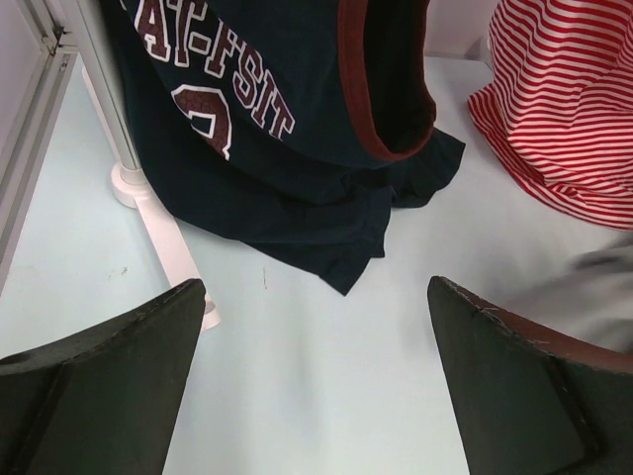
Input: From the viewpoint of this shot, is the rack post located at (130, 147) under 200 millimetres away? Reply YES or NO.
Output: NO
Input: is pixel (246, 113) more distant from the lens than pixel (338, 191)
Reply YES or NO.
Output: NO
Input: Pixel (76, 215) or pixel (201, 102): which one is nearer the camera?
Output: Pixel (201, 102)
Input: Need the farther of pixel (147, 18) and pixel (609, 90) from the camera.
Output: Pixel (609, 90)
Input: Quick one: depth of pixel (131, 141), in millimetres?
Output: Approx. 348 millimetres
